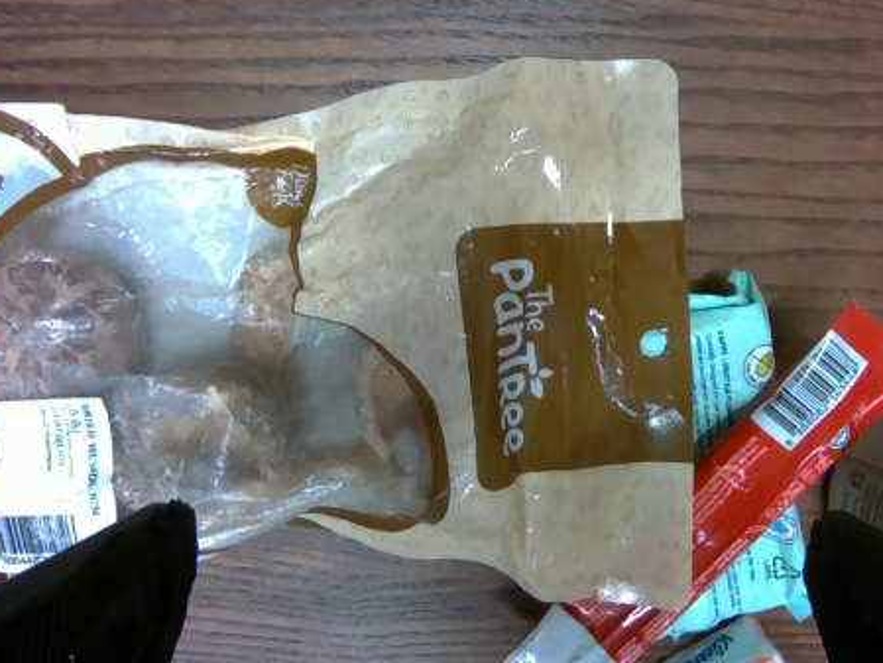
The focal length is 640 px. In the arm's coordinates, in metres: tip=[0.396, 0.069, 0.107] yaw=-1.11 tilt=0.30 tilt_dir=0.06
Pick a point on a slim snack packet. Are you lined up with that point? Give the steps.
Slim snack packet: at (856, 376)
Going straight down, the gripper lands at: (469, 392)
Gap right in the picture: about 0.106 m
Gap up in the picture: about 0.003 m
Picture right, in the arm's axes = (cos(yaw), sin(yaw)) = (cos(-1.11), sin(-1.11)) = (0.445, -0.896)
Picture up, in the arm's axes = (-sin(yaw), cos(yaw)) = (0.896, 0.445)
Move = gap right * picture right + gap up * picture up = 0.106 * (0.445, -0.896) + 0.003 * (0.896, 0.445) = (0.050, -0.094) m
Target = tip + move = (0.396, 0.069) + (0.050, -0.094) = (0.446, -0.025) m
Distance to move = sqrt(0.050^2 + (-0.094)^2) = 0.106 m
Lined up (within 0.02 m)? 0.106 >= 0.02, so no
